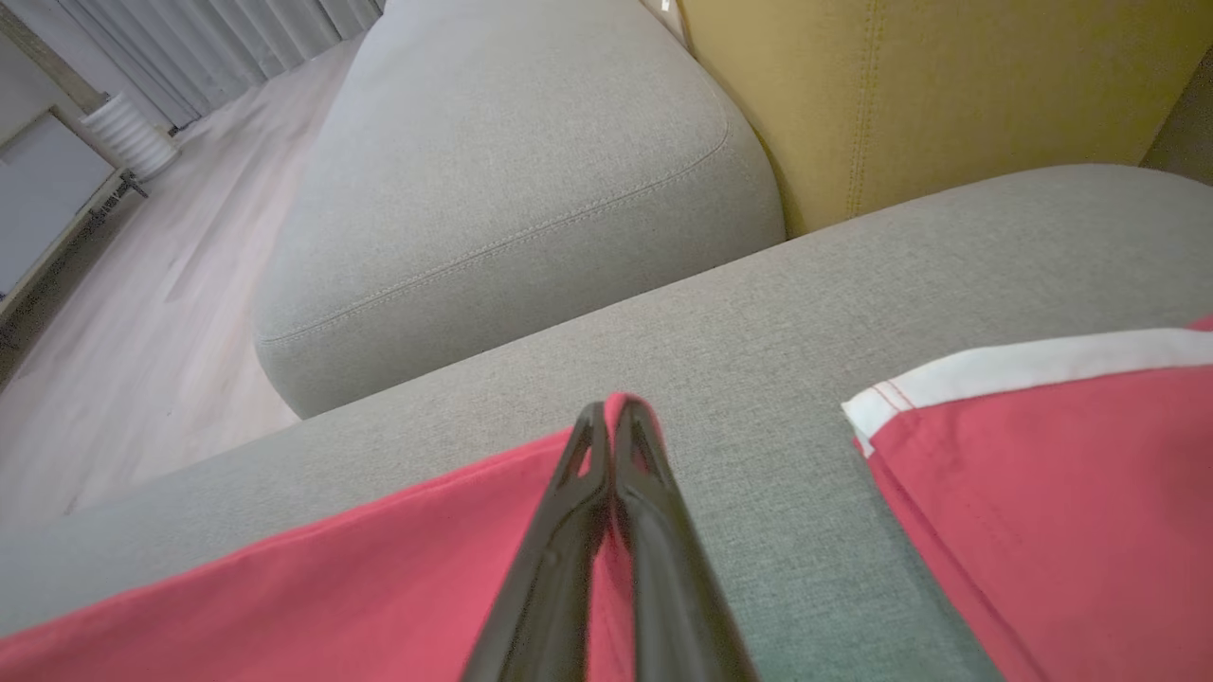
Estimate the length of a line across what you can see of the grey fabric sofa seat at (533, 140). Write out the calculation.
Actual size ≈ 49.2 cm
Endpoints: (280, 234), (707, 76)
Size in pixels = √((707 − 280)² + (234 − 76)²) = 455 px
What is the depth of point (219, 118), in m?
2.735
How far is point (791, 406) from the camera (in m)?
0.196
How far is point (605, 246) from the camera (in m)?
0.415
